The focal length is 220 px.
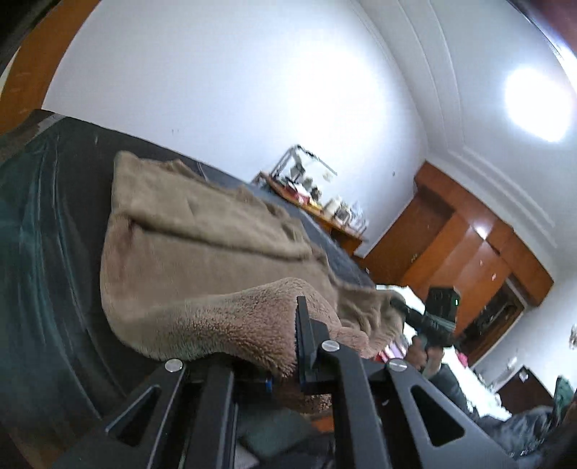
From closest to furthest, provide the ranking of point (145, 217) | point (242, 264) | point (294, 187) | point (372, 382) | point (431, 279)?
point (372, 382)
point (145, 217)
point (242, 264)
point (294, 187)
point (431, 279)

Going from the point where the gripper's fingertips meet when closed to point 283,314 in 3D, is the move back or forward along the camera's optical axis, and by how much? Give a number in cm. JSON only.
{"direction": "back", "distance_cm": 3.2}

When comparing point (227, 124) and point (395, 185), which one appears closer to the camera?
point (227, 124)

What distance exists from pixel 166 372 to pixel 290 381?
0.047m

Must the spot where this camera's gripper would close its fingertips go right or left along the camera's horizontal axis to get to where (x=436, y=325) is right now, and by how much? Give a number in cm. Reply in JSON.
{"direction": "right", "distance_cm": 26.7}

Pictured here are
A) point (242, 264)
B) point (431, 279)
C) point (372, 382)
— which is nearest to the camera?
point (372, 382)

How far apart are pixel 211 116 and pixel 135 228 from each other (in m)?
1.740

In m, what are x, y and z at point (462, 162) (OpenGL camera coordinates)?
(3.026, 1.388, -2.658)

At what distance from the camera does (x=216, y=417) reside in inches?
1.78

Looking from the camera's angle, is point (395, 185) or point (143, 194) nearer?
point (143, 194)

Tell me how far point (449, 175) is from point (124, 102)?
15.666ft

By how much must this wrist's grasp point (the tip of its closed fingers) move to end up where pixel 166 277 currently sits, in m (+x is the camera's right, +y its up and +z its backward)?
(-0.129, -0.002, -0.083)

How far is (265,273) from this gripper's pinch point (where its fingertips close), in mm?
228

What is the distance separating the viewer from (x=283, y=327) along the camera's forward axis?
90mm

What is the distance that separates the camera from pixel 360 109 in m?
2.139

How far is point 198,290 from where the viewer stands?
0.232 m

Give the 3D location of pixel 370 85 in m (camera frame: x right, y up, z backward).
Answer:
(0.996, 1.856, -1.947)

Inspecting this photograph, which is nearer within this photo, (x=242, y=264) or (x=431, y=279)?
(x=242, y=264)

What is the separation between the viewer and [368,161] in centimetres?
277.4

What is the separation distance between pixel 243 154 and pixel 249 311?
207.5 cm

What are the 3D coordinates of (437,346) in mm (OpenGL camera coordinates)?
(279, -187, -301)

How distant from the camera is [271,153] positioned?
2065 millimetres

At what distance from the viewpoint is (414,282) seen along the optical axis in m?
3.344

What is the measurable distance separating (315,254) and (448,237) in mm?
3735

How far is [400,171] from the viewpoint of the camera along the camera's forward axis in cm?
329.6

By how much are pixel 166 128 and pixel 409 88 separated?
122.97 inches

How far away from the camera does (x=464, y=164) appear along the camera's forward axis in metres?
2.633
